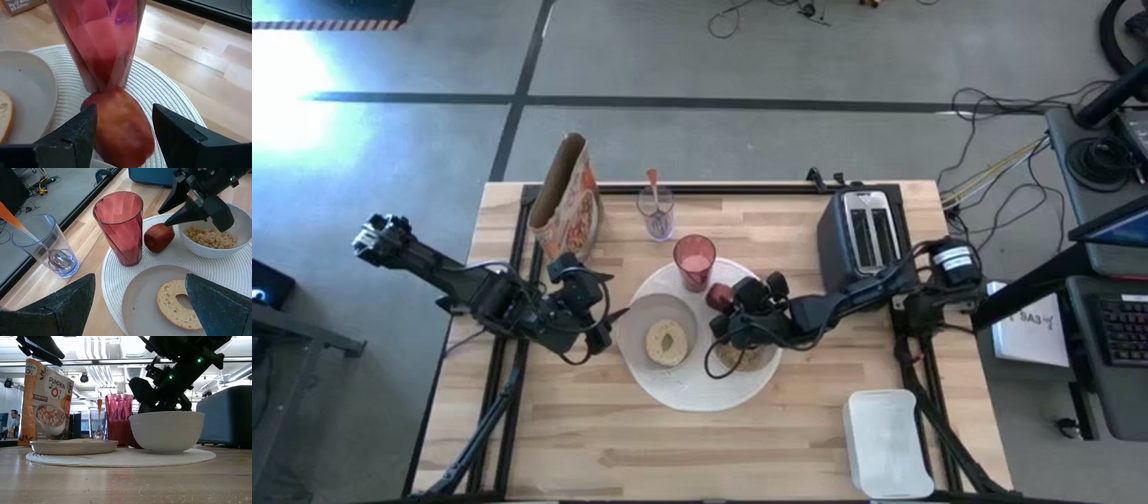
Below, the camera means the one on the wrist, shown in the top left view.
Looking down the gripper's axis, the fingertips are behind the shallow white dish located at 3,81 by 104 millimeters.
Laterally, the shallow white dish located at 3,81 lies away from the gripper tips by 169 millimeters left.
